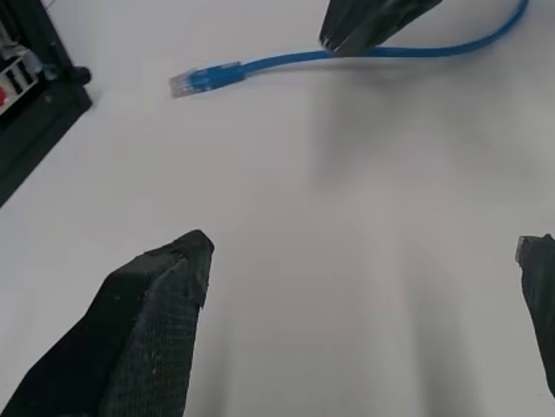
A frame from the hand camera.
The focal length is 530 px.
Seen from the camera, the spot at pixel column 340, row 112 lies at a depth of 10 in.
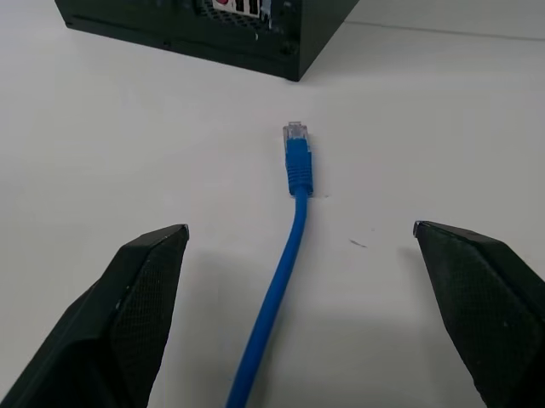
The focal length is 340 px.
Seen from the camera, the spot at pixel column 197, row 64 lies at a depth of 8 in.
